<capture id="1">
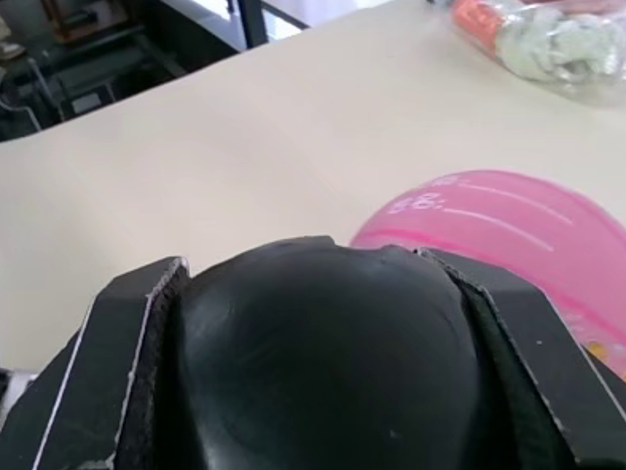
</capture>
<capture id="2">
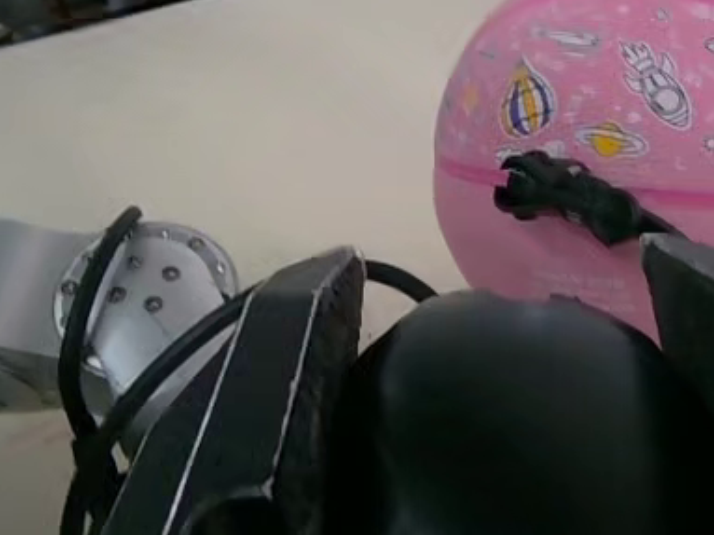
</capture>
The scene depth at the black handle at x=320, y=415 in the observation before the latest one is 62 millimeters.
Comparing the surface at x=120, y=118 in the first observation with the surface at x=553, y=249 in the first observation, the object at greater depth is the surface at x=120, y=118 in the first observation.
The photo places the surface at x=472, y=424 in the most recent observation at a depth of 66 millimeters.
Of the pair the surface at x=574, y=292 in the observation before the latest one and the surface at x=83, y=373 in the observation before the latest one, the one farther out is the surface at x=574, y=292 in the observation before the latest one.
